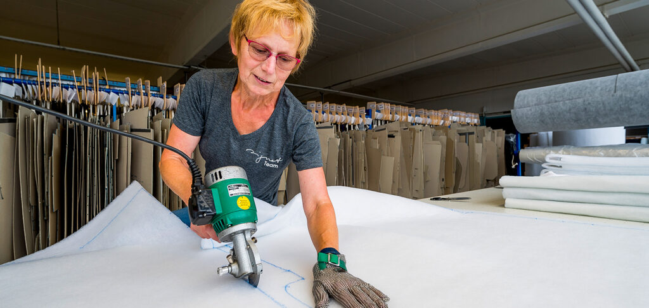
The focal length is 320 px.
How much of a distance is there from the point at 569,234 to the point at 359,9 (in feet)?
15.1

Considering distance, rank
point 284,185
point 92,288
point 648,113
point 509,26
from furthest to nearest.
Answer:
point 509,26 > point 284,185 > point 648,113 > point 92,288

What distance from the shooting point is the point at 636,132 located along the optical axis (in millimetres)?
2945

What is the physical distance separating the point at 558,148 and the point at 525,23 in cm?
388

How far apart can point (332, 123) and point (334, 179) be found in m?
0.93

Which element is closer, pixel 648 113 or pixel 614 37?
pixel 648 113

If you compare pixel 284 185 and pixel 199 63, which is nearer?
pixel 284 185

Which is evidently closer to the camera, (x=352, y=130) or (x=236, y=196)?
(x=236, y=196)

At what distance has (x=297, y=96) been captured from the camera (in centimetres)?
979

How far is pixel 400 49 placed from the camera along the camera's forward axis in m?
5.92

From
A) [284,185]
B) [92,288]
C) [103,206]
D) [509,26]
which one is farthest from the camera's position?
[509,26]

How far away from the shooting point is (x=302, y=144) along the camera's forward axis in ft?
3.61

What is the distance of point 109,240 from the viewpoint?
791 mm

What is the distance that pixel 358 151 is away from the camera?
3.49 metres

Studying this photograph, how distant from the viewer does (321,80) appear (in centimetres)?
763

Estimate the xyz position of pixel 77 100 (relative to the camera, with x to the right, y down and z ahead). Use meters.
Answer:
(-1.63, -0.35, 2.14)

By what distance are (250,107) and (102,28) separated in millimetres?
5807

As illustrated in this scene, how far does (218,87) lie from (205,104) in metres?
0.08

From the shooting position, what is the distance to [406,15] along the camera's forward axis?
16.6 ft

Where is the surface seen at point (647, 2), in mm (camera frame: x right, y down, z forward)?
(3252, -1528, 3268)

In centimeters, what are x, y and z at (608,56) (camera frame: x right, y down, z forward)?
(525, -180, 601)

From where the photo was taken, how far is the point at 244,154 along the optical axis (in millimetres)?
1152

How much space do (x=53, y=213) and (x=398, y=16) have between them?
16.0ft
